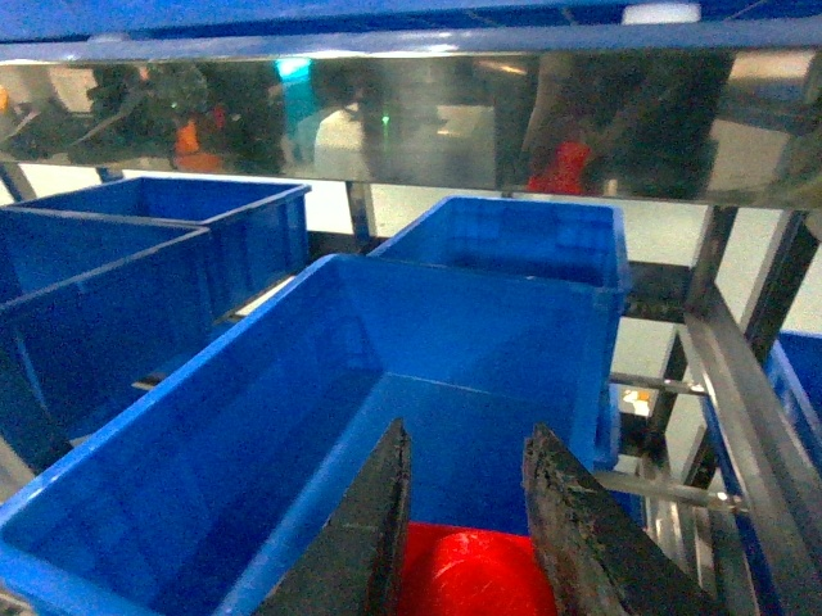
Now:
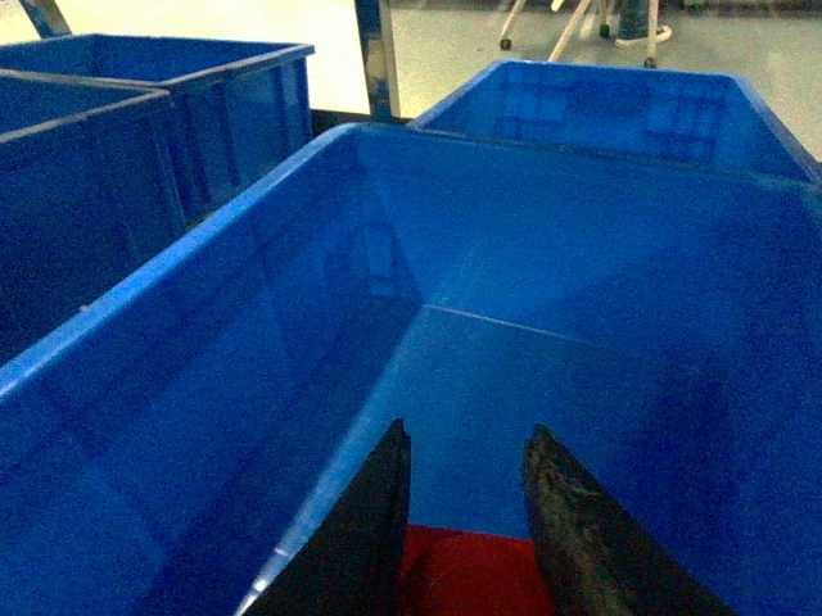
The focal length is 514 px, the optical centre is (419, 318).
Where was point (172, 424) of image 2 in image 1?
[225, 434]
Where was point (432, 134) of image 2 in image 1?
[386, 261]
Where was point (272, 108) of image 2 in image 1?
[279, 232]
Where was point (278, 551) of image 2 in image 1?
[283, 521]
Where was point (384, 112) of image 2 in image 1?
[363, 232]
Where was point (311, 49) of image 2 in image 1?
[309, 188]
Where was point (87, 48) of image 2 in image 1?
[137, 189]
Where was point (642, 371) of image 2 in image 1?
[529, 412]
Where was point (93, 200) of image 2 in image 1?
[154, 304]
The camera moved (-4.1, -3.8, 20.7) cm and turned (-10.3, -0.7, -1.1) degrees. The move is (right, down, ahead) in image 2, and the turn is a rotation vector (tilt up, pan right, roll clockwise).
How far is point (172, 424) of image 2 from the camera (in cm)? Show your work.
Same point in image 1: (225, 434)
Lens distortion: small
Corrected for the turn = (225, 434) rotated by (10.3, 0.7, 1.1) degrees = (235, 336)
Disparity in y = 336 - 424 = -88 px
Pixels from centre = 336 - 318 = 18 px
Depth = (focal length * move down - pixels from centre * move ahead) / disparity = (514 * (-3.8) - 18 * 20.7) / (-88) = (-1953.2 - 372.6) / (-88) = -2325.8 / (-88) = 26.4 cm
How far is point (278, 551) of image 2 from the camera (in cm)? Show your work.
Same point in image 1: (283, 521)
Lens distortion: small
Corrected for the turn = (283, 521) rotated by (10.3, 0.7, 1.1) degrees = (294, 417)
Disparity in y = 417 - 551 = -134 px
Pixels from centre = 417 - 318 = 99 px
Depth = (focal length * move down - pixels from centre * move ahead) / disparity = (514 * (-3.8) - 99 * 20.7) / (-134) = (-1953.2 - 2049.3) / (-134) = -4002.5 / (-134) = 29.9 cm
